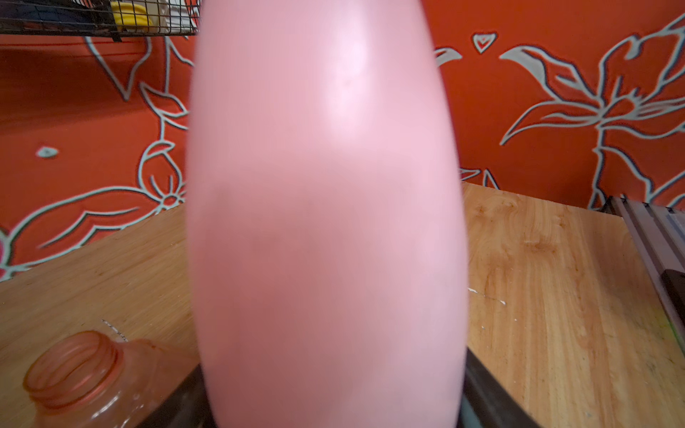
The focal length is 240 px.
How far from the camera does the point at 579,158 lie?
1.535 ft

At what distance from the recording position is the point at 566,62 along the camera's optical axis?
0.424m

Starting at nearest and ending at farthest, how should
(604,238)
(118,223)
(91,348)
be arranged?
1. (91,348)
2. (604,238)
3. (118,223)

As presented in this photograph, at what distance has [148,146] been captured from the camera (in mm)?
431

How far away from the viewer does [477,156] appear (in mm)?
565

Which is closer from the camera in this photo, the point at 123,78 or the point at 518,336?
the point at 518,336

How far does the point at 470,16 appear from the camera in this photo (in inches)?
18.48

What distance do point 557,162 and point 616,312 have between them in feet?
1.076

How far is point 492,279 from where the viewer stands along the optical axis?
302mm

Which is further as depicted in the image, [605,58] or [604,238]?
[605,58]

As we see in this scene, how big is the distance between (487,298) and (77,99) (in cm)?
61.6

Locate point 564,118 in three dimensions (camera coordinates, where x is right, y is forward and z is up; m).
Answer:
(0.416, 0.457, 0.157)

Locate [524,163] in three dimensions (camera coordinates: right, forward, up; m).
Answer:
(0.387, 0.520, 0.088)

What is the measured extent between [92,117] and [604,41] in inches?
32.15

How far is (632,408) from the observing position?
0.193 metres

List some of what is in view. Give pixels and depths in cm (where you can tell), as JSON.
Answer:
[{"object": "opaque pink spray bottle", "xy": [326, 204]}, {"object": "translucent orange bottle", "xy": [85, 373], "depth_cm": 10.7}]

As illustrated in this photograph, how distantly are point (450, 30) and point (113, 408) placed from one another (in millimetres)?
660

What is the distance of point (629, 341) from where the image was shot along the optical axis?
0.235 metres
